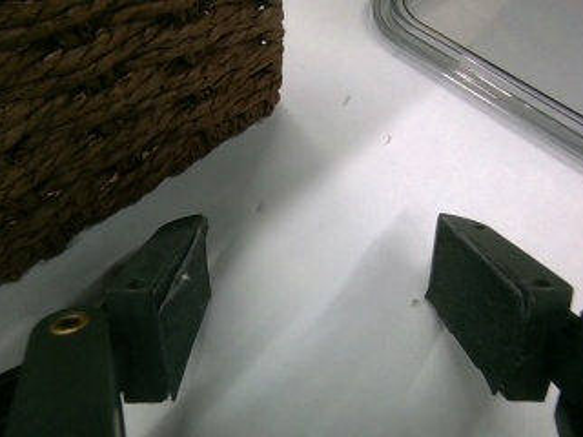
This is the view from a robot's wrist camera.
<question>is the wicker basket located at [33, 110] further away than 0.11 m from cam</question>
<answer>nope</answer>
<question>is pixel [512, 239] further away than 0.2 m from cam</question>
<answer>nope</answer>
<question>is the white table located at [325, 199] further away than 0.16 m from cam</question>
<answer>nope</answer>
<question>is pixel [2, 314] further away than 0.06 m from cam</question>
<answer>yep</answer>
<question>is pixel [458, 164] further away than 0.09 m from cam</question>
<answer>yep</answer>
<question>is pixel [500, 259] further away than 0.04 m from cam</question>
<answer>yep</answer>
